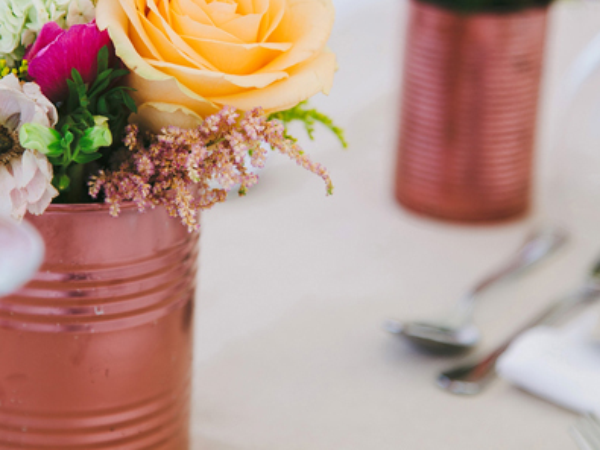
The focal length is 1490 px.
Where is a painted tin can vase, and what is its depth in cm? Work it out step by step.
Pixel: (470, 113)
Edges: (457, 221), (479, 14)
Size in the image = √((479 - 457)² + (221 - 14)²) = 208 px
True size ≈ 10.8 cm
Distance from the camera = focal length · true size / size in the image = 1490 · 10.8 / 208 = 77.4 cm
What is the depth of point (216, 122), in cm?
47.5
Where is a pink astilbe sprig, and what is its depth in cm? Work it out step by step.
Pixel: (196, 163)
Edges: (90, 190), (293, 142)
Size in the image = √((293 - 90)² + (190 - 142)²) = 209 px
True size ≈ 6.7 cm
Distance from the camera = focal length · true size / size in the image = 1490 · 6.7 / 209 = 47.8 cm
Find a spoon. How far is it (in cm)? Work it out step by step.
Pixel: (464, 309)
Edges: (416, 345), (562, 230)
Size in the image = √((562 - 416)² + (345 - 230)²) = 186 px
True size ≈ 8.1 cm
Distance from the camera = focal length · true size / size in the image = 1490 · 8.1 / 186 = 64.9 cm
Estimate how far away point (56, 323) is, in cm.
49.6
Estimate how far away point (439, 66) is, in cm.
76.5
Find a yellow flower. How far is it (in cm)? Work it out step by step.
Pixel: (216, 31)
Edges: (97, 3), (334, 58)
Size in the image = √((334 - 97)² + (58 - 3)²) = 243 px
True size ≈ 7.9 cm
Distance from the camera = focal length · true size / size in the image = 1490 · 7.9 / 243 = 48.4 cm
